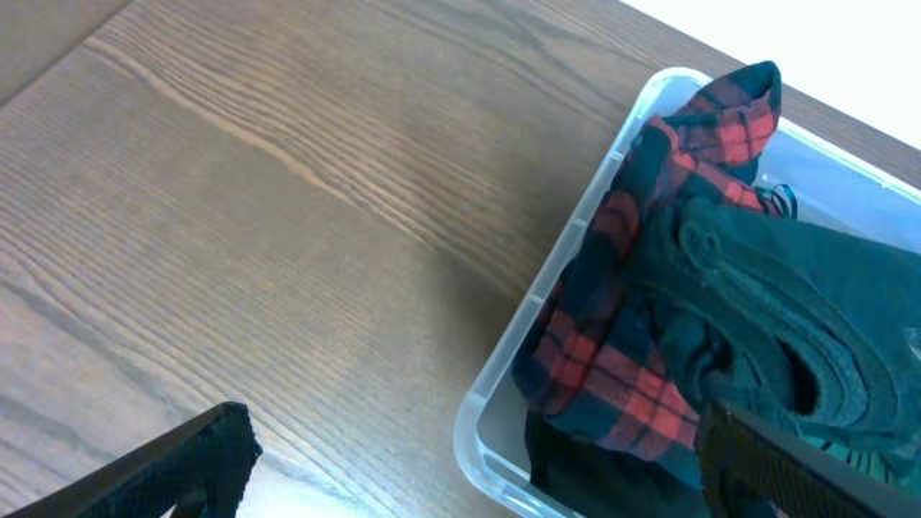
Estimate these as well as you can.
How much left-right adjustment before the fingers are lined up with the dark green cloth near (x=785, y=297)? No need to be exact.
6 inches to the right to line up with the dark green cloth near (x=785, y=297).
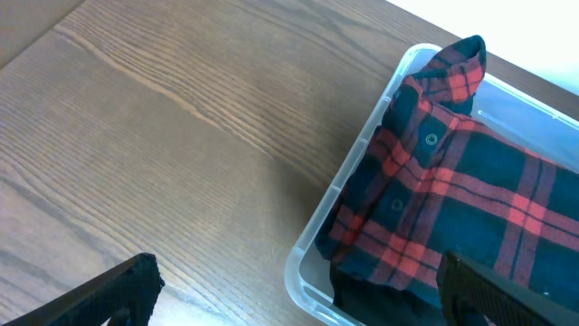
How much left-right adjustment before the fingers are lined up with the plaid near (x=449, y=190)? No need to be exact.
5 inches to the right to line up with the plaid near (x=449, y=190).
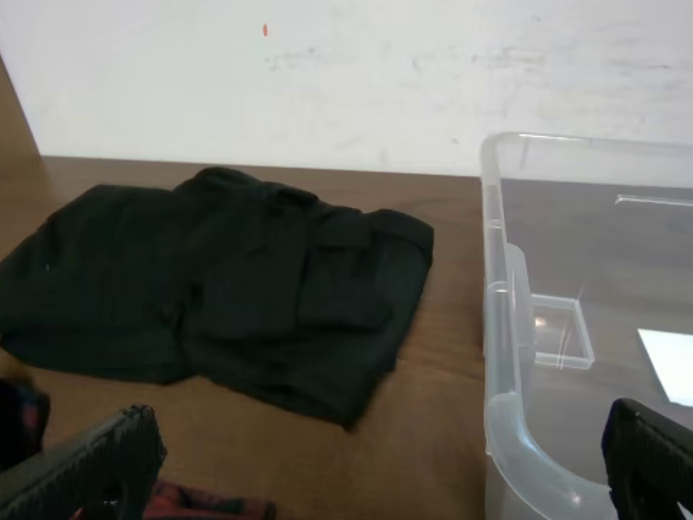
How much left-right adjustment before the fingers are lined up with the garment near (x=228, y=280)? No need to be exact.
4 inches to the left to line up with the garment near (x=228, y=280).
